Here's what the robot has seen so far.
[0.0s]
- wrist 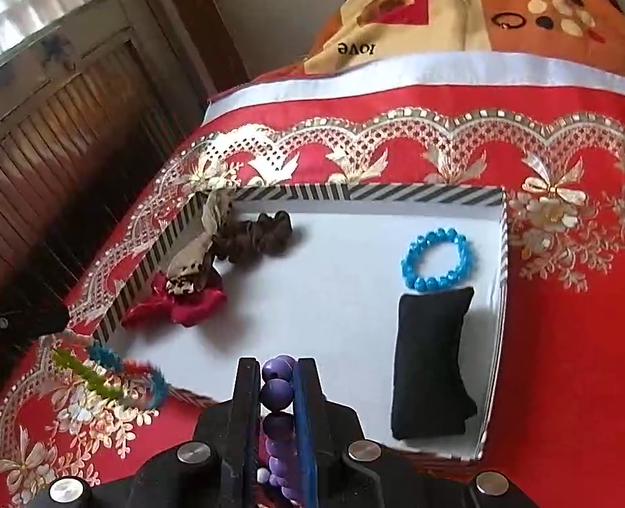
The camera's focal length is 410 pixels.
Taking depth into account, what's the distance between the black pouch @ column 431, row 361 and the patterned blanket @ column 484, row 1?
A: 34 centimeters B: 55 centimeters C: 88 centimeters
B: 55 centimeters
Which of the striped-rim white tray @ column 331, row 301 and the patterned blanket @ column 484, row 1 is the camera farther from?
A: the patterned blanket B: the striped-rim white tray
A: the patterned blanket
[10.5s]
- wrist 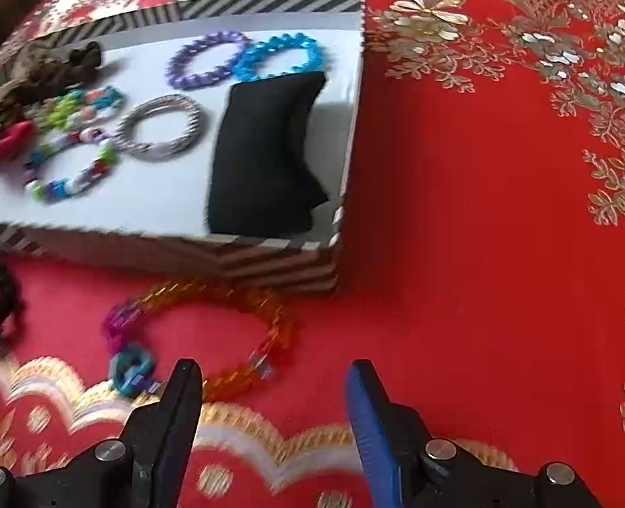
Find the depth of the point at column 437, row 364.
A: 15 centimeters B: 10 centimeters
A: 15 centimeters
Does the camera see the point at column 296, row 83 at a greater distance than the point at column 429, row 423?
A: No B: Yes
B: Yes
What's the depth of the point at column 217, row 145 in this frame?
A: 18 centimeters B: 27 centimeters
A: 18 centimeters
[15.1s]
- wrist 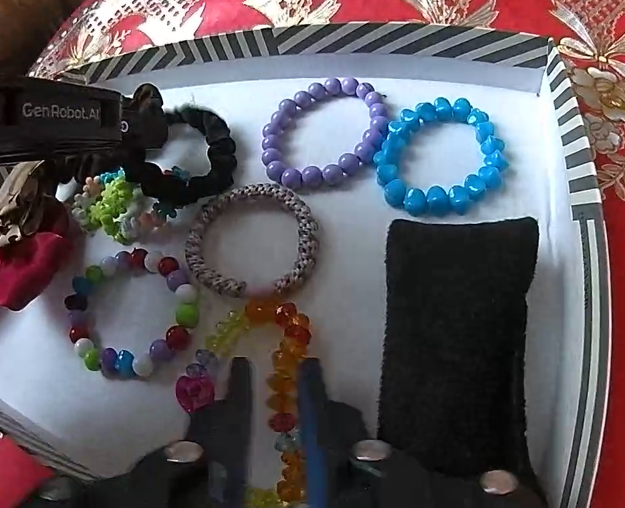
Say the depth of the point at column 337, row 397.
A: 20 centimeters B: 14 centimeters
B: 14 centimeters
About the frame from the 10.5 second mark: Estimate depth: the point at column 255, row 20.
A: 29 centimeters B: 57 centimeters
A: 29 centimeters
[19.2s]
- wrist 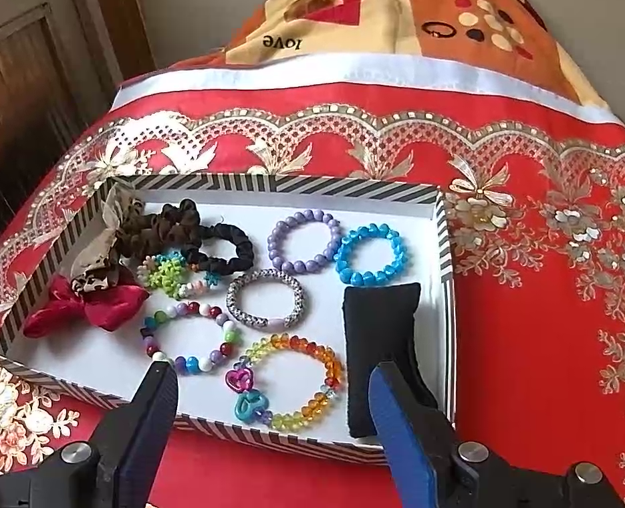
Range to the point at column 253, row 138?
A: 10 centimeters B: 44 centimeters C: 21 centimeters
B: 44 centimeters
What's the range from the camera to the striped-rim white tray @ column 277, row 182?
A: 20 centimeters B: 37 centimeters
B: 37 centimeters
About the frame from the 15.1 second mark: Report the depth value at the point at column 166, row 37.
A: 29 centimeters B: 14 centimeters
A: 29 centimeters
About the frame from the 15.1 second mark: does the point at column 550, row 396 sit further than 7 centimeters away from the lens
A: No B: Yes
B: Yes
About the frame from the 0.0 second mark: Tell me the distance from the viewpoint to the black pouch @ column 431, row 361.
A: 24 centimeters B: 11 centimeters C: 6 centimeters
A: 24 centimeters
